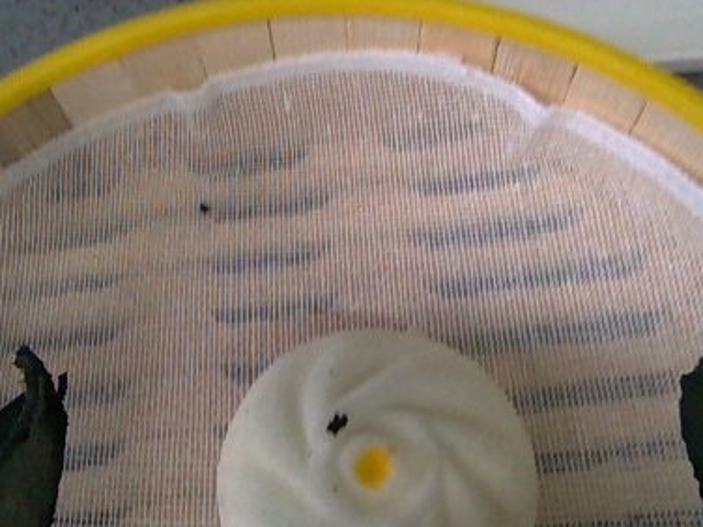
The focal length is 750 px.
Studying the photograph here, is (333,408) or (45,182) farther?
(45,182)

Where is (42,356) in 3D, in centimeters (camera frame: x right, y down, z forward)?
(-7.0, 2.1, 16.4)

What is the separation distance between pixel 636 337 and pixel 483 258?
0.118ft

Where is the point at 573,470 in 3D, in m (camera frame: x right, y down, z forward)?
(0.044, 0.041, 0.152)

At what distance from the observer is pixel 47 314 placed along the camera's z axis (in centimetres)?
16.8

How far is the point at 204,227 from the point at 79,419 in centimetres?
5.2

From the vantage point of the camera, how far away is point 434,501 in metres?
0.12

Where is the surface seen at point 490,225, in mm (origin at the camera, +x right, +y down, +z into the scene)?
(32, -9, 176)

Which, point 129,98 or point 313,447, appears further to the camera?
point 129,98

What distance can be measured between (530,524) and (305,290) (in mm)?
71

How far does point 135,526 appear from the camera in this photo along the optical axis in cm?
14.8

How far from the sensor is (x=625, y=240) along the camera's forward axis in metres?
0.17

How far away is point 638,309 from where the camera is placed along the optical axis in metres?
0.16

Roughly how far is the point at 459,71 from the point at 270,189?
5.2 centimetres

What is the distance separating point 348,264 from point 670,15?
0.14 meters

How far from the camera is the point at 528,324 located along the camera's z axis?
0.547 feet

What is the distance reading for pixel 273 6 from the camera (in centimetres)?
16.1

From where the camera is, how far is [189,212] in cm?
17.8

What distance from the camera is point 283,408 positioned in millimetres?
125

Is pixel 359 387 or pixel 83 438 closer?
pixel 359 387

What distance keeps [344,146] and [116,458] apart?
88 millimetres

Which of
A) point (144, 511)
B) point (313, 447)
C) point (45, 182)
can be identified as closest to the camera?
point (313, 447)

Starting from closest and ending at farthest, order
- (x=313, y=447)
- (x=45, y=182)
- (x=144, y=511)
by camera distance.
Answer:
(x=313, y=447) → (x=144, y=511) → (x=45, y=182)
